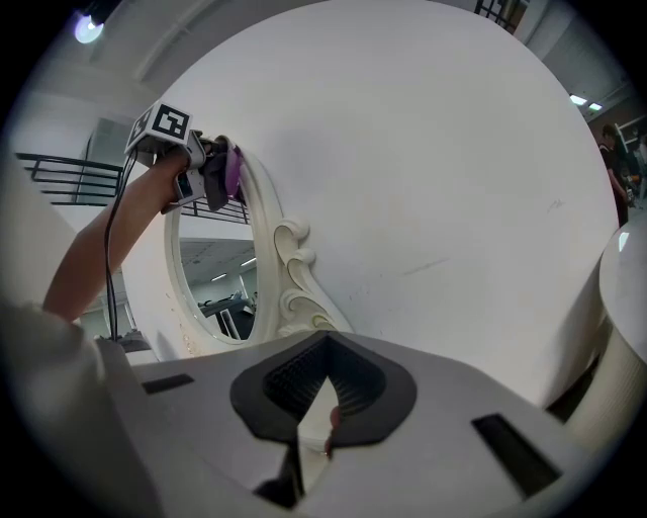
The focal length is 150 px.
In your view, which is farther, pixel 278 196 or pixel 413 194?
pixel 278 196

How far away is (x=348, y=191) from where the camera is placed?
0.262 m

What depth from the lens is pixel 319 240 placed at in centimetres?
28.6

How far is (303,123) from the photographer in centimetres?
25.6

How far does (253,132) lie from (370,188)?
0.307 metres

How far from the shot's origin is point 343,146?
25.1 centimetres

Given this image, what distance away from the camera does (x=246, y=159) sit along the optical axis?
26.7cm

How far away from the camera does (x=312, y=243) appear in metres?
0.291

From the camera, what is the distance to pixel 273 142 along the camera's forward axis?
0.282 meters

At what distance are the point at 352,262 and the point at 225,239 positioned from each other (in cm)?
381.5

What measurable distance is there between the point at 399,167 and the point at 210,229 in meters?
3.781

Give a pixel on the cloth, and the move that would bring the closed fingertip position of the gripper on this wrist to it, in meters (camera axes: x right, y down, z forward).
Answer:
(232, 171), offset (-0.179, -0.224, 0.143)

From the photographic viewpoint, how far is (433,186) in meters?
0.221

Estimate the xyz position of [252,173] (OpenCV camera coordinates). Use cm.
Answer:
(-14.7, -16.8, 26.3)

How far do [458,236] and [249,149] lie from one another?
0.478 meters

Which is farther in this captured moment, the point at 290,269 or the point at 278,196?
the point at 278,196

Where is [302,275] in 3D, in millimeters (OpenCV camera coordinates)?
(-42, 30, 265)
